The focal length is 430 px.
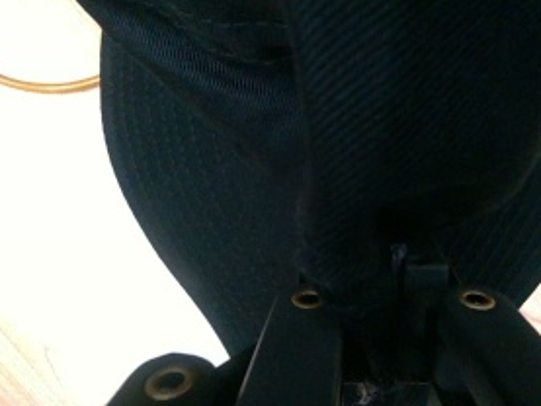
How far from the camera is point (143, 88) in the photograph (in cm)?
17.9

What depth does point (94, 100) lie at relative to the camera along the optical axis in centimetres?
26.9

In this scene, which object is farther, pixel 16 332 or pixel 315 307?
pixel 16 332

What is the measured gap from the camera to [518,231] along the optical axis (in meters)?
0.147

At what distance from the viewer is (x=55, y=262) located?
26.4 centimetres

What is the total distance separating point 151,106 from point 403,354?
139 mm

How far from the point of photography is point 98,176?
266 millimetres

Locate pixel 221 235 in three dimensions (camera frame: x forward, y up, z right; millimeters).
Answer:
(167, -13, -18)

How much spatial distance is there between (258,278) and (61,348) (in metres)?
0.163

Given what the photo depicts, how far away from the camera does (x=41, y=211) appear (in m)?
0.267

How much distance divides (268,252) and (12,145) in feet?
0.630

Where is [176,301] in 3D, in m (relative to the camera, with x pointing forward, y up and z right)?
(0.258, -0.058, -0.054)

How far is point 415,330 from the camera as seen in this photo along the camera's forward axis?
0.263 ft

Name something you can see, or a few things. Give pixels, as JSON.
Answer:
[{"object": "hat", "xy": [352, 127]}]

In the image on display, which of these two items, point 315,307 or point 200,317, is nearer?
point 315,307

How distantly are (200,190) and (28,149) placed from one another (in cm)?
15.4

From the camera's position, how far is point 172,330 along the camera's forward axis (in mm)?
257

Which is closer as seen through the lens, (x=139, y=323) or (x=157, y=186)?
(x=157, y=186)
